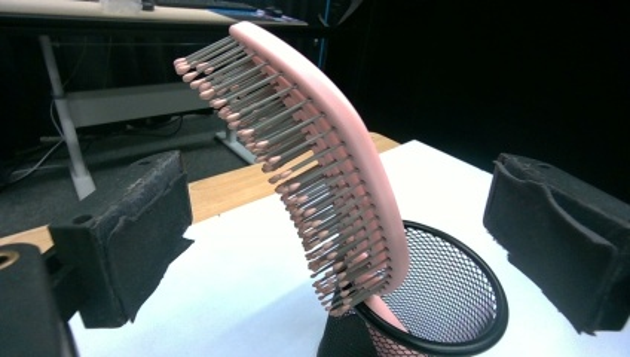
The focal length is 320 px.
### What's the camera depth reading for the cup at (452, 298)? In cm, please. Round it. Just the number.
19

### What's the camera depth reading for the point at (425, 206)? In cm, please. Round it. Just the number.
41

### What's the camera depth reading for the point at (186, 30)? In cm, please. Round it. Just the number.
95

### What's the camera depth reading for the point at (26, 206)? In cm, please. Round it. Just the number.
130

